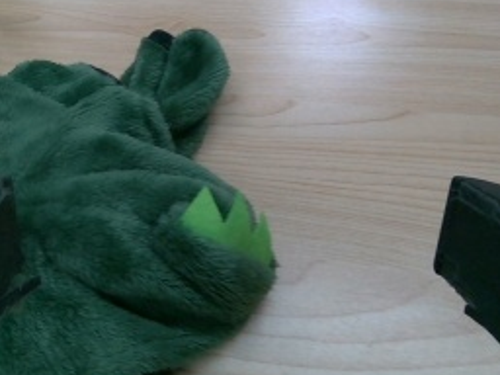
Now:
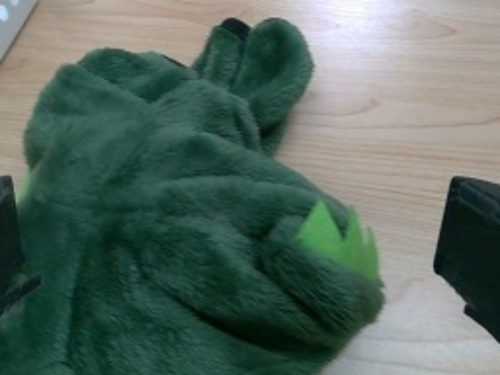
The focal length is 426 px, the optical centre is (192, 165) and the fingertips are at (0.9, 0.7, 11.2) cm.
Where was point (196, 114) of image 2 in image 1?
[109, 116]
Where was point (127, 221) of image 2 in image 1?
[38, 212]
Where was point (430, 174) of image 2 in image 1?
[337, 167]
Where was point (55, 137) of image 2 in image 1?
out of view
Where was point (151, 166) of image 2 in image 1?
[64, 164]
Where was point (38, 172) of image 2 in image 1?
out of view
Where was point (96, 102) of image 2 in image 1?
[21, 108]
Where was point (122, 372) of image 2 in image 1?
[22, 344]
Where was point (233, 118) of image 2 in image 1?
[143, 118]
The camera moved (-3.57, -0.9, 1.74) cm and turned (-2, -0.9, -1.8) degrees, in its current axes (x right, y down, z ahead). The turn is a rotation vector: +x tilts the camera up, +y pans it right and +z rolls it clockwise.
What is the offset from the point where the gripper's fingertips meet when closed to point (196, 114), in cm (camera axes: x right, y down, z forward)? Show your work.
Same point in image 1: (109, 116)
Lens distortion: small
With the camera's turn undone = (109, 116) rotated by (2, 0.9, 1.8) degrees = (117, 99)
Shift in x = 117 - 196 = -79 px
Pixels from centre = 117 - 192 = -75 px
Depth = (focal length × move right - pixels from centre × move ahead) / shift = (426 × (-3.57) - (-75) × 1.74) / (-79) = (-1520.82 - (-130.5)) / (-79) = -1390.32 / (-79) = 17.6 cm
Right of the camera = (x - centre x) × depth / focal length = (196 - 192) × 17.6 / 426 = 0.2 cm
Down from the camera = (y - centre y) × depth / focal length = (114 - 165) × 17.6 / 426 = -2.1 cm
From the fingertips = (right, down, depth) - fingertips = (0.2, -2.1, 17.6) - (0.9, 0.7, 11.2) = (-0.7, -2.8, 6.4) cm
Between the fingers? no
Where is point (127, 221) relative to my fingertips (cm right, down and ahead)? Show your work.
Same point in image 1: (38, 212)
Lens distortion: small
With the camera's turn undone = (38, 212) rotated by (2, 0.9, 1.8) degrees = (45, 192)
Shift in x = 45 - 127 = -82 px
Pixels from centre = 45 - 192 = -147 px
Depth = (focal length × move right - pixels from centre × move ahead) / shift = (426 × (-3.57) - (-147) × 1.74) / (-82) = (-1520.82 - (-255.78)) / (-82) = -1265.04 / (-82) = 15.4 cm
Right of the camera = (x - centre x) × depth / focal length = (127 - 192) × 15.4 / 426 = -2.3 cm
Down from the camera = (y - centre y) × depth / focal length = (221 - 165) × 15.4 / 426 = 2.0 cm
From the fingertips = (right, down, depth) - fingertips = (-2.3, 2.0, 15.4) - (0.9, 0.7, 11.2) = (-3.2, 1.3, 4.2) cm
Between the fingers? no
